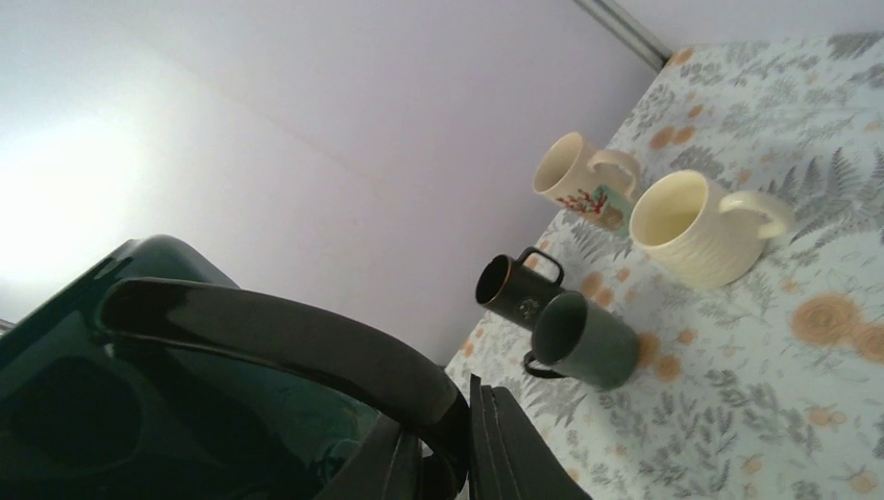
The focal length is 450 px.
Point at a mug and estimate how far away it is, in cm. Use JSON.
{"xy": [697, 228], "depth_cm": 40.8}
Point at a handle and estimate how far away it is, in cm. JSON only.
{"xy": [744, 200], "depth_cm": 38.8}
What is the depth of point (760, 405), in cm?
36.6
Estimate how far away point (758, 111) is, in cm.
51.5
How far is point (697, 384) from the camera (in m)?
0.42
